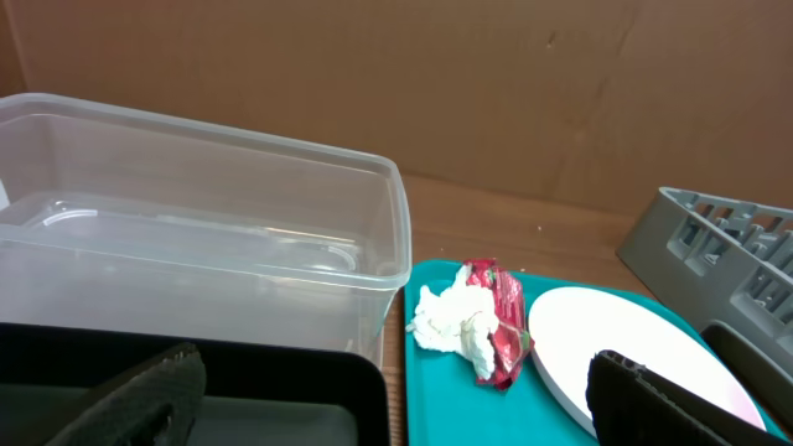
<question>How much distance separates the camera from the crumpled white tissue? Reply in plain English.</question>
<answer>Looks like 12.9 inches.</answer>
